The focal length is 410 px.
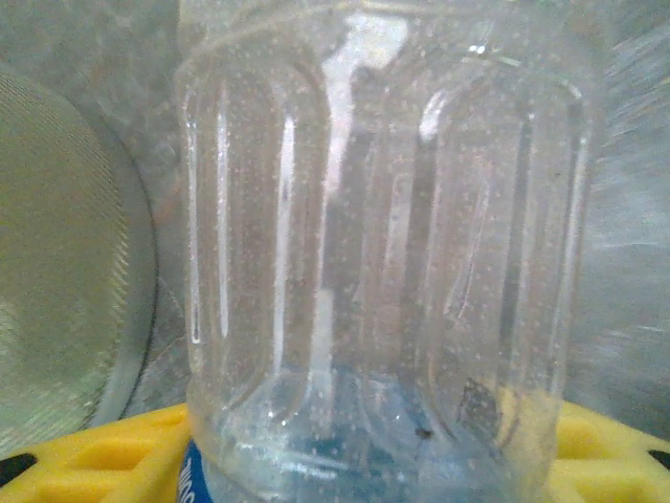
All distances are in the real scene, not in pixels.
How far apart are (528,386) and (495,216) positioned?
0.055 meters

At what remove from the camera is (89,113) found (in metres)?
0.197

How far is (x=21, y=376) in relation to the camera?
0.122m

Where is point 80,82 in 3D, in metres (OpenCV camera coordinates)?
(-0.129, -0.088, 0.210)

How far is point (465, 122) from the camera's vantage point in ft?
0.472

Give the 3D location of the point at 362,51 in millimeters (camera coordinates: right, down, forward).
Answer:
(13, -78, 159)

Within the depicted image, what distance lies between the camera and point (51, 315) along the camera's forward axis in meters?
0.129

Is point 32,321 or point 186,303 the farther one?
point 186,303

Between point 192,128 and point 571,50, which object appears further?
point 192,128

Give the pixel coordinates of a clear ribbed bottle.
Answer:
(382, 262)

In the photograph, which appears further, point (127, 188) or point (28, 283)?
point (127, 188)

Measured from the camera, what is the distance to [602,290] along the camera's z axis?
12.7cm

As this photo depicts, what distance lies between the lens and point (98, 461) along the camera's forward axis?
7.1 cm

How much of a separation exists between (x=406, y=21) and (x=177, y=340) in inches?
6.17

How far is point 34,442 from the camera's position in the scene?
0.137 m

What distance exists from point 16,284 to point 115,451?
76mm

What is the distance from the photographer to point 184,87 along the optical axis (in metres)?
0.185
